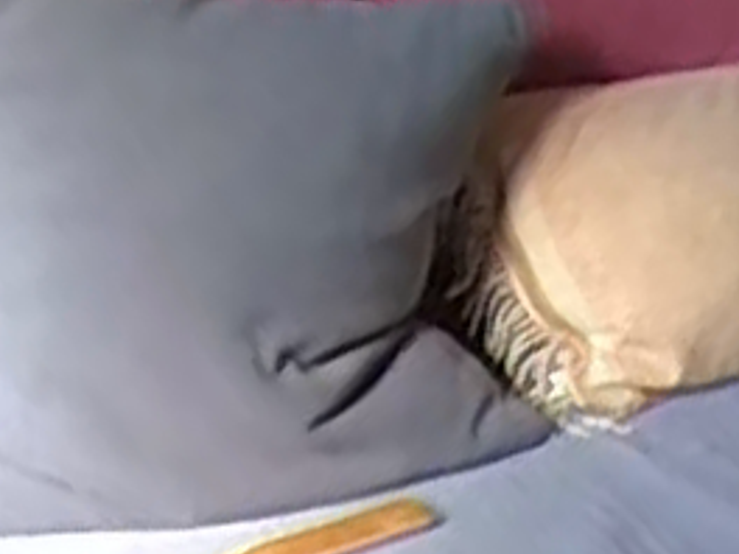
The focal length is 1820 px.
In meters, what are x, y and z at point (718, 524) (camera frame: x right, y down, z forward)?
(0.228, 0.162, 1.192)

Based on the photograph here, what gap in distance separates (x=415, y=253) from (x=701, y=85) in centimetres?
32.0

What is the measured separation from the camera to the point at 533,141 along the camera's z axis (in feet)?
4.42

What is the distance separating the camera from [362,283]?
1186mm

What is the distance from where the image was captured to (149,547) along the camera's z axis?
115.5 cm

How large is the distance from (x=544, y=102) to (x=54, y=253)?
0.44 m

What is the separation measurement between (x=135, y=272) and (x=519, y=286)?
13.25 inches

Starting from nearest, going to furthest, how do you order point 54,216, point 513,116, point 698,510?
point 54,216
point 698,510
point 513,116

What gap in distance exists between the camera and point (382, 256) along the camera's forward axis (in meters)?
1.19

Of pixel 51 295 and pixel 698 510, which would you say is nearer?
pixel 51 295

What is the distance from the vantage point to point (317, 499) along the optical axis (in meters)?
1.19

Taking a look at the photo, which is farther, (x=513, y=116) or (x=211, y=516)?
(x=513, y=116)

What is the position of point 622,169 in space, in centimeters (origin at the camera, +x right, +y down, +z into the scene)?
(18.5, -7.9, 133.0)

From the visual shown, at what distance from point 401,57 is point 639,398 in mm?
350

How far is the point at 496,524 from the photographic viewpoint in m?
1.18

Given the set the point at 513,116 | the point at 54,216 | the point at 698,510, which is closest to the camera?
the point at 54,216

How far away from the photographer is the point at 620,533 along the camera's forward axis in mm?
1141

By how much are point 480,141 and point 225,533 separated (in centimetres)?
34.9

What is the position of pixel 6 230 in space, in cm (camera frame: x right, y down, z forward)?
(-21.9, -2.8, 109.9)

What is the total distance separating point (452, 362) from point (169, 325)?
23.7 centimetres

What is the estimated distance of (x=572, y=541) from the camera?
1.13m

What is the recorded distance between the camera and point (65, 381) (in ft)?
3.63

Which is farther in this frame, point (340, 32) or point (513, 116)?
point (513, 116)
